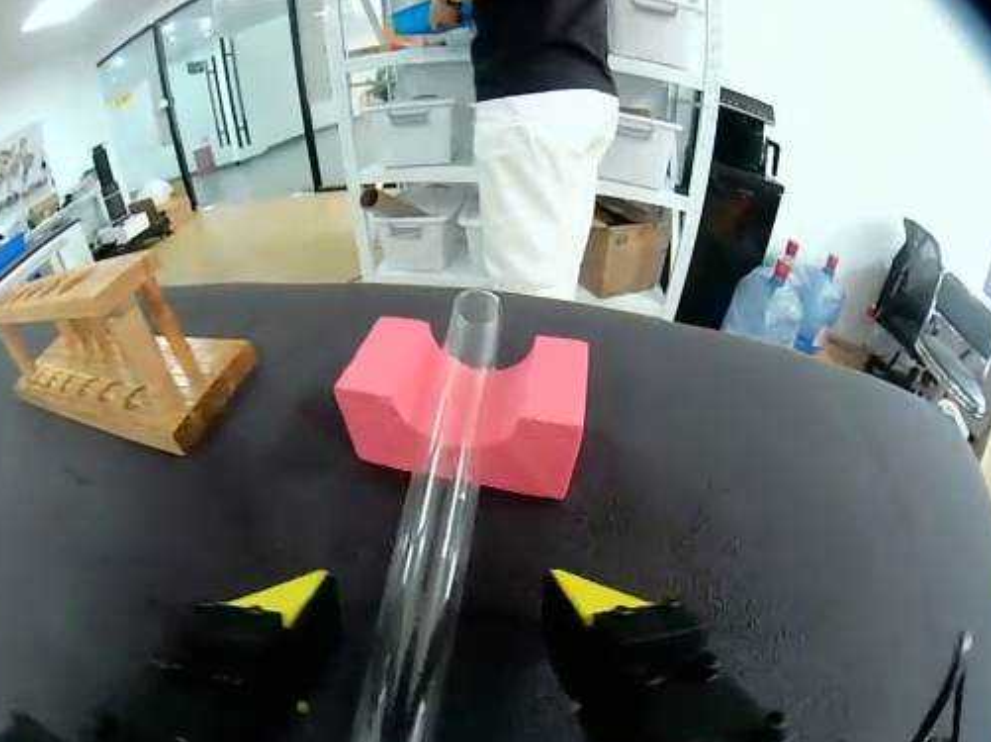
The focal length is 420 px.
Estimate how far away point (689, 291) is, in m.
1.37
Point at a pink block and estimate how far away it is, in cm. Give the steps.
Location: (537, 432)
Endpoints: (334, 390), (583, 421)
Apparent size = √((583 − 334)² + (421 − 390)²) = 251 px
True size ≈ 7.9 cm
Distance = focal length × true size ÷ apparent size = 420 × 7.9 ÷ 251 = 13.2 cm
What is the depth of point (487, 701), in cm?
9.8
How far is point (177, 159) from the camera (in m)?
2.75
